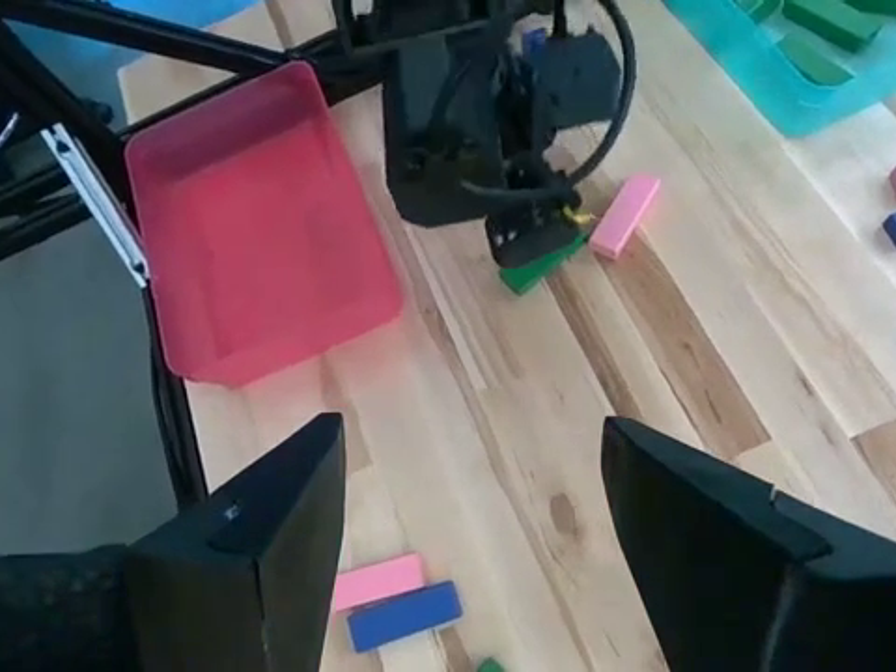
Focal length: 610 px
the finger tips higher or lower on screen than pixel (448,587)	Higher.
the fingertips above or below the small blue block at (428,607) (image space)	Above.
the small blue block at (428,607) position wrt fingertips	1 inch to the left, 10 inches down, 9 inches forward.
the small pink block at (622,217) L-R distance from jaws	5 inches to the right.
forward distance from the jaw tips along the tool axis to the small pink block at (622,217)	16 inches.
